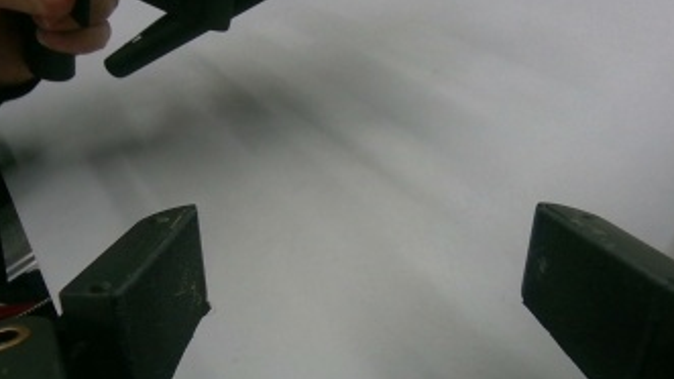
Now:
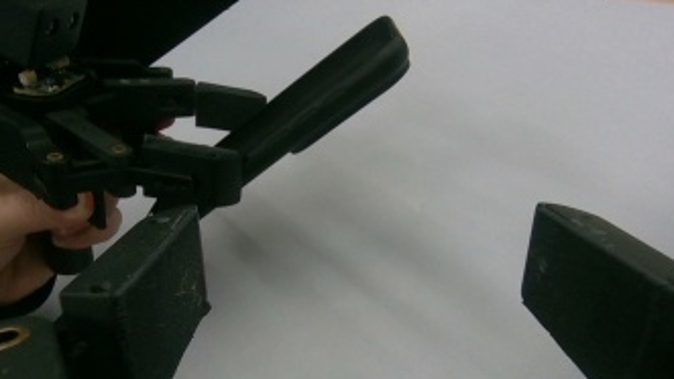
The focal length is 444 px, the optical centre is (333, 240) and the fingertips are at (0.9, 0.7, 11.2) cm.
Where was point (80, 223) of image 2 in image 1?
[63, 15]
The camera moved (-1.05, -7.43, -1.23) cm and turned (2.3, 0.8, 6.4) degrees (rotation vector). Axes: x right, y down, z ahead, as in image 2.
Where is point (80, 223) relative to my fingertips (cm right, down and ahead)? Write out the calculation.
In image 1: (63, 15)
Lens distortion: small
Corrected for the turn = (63, 15) rotated by (-2.3, -0.8, -6.4) degrees = (37, 66)
Parallax in y = 66 - 223 = -157 px
Pixels from centre = 66 - 240 = -174 px
Depth = (focal length × move down - pixels from centre × move ahead) / parallax = (444 × (-7.43) - (-174) × (-1.23)) / (-157) = (-3298.92 - 214.02) / (-157) = -3512.94 / (-157) = 22.4 cm
Right of the camera = (x - centre x) × depth / focal length = (80 - 333) × 22.4 / 444 = -12.8 cm
Down from the camera = (y - centre y) × depth / focal length = (223 - 240) × 22.4 / 444 = -0.9 cm
Offset = (right, down, depth) - fingertips = (-12.8, -0.9, 22.4) - (0.9, 0.7, 11.2) = (-13.7, -1.6, 11.2) cm
Between the fingers? no
